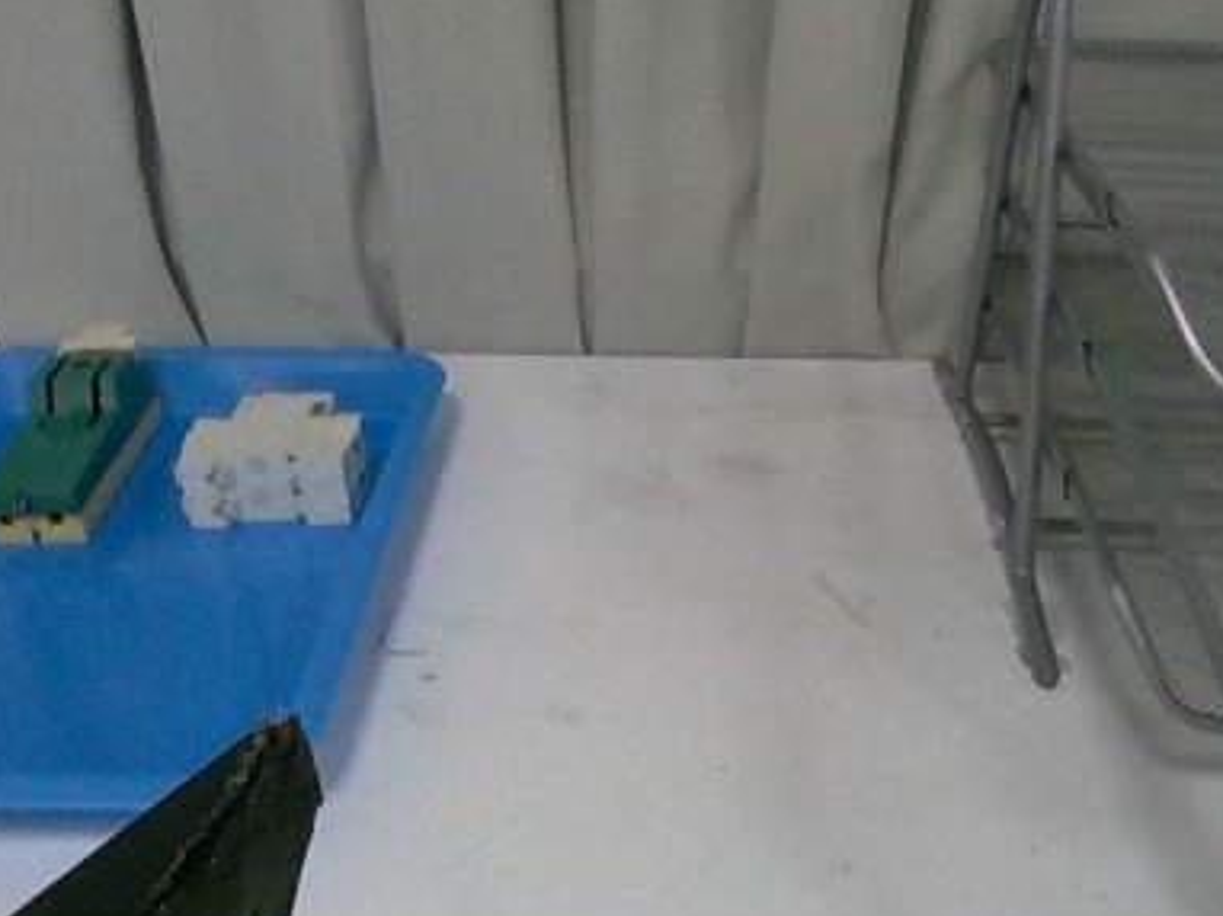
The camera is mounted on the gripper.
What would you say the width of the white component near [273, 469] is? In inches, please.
about 3.2 in
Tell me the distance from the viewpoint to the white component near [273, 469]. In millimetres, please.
about 568 mm
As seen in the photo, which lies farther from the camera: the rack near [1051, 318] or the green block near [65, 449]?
the green block
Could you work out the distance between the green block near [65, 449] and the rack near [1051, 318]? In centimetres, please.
about 44.2 cm
